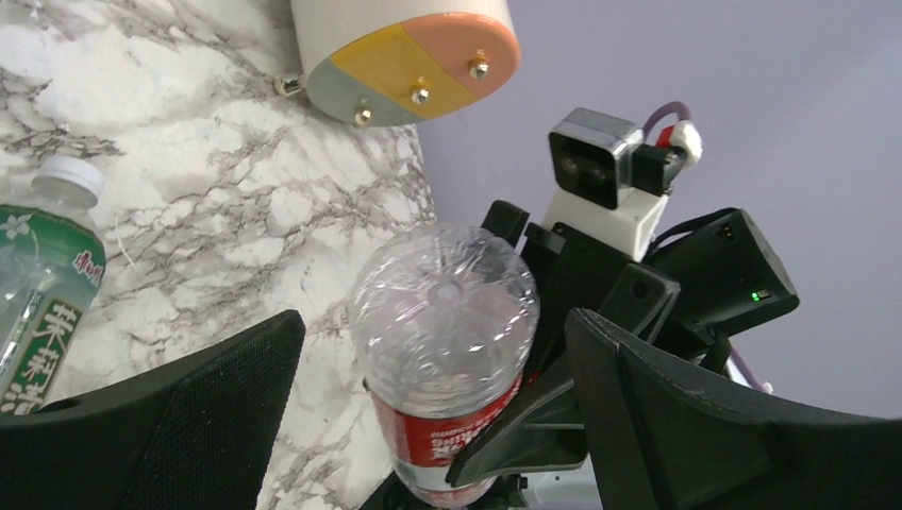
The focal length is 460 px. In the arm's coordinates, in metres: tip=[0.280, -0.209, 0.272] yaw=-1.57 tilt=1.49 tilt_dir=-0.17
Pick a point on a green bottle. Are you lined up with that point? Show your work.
Green bottle: pixel (51, 247)
Going straight down, the gripper lands at: (432, 318)
Error right in the picture ≈ -0.034 m
Error up in the picture ≈ 0.062 m
Picture right, in the arm's axes = (cos(yaw), sin(yaw)) = (cos(-1.57), sin(-1.57)) = (0.001, -1.000)
Picture up, in the arm's axes = (-sin(yaw), cos(yaw)) = (1.000, 0.001)
Move = error right × picture right + error up × picture up = -0.034 × (0.001, -1.000) + 0.062 × (1.000, 0.001) = (0.062, 0.034) m
New position = tip + move = (0.280, -0.209) + (0.062, 0.034) = (0.342, -0.175) m
Length of the move = √(0.062² + 0.034²) = 0.071 m
Lined up (within 0.02 m)? 0.071 ≥ 0.02, so no
